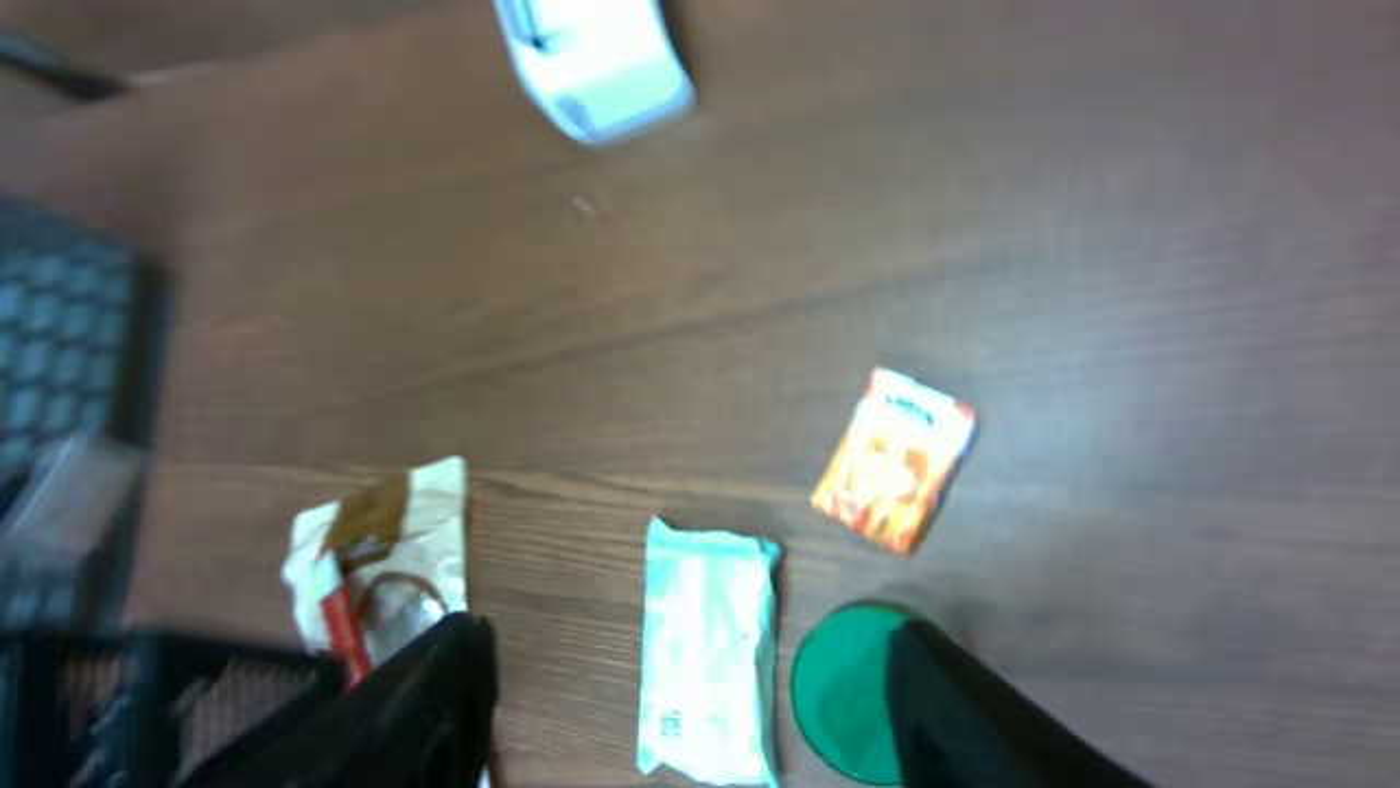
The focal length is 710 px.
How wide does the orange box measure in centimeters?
The width of the orange box is 5.0 cm.
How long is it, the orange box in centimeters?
At its longest, the orange box measures roughly 7.6 cm.
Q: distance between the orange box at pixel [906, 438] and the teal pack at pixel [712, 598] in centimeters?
The estimated distance from the teal pack at pixel [712, 598] to the orange box at pixel [906, 438] is 12.4 cm.
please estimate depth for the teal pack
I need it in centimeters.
Judging by eye, the teal pack is 35.6 cm from the camera.
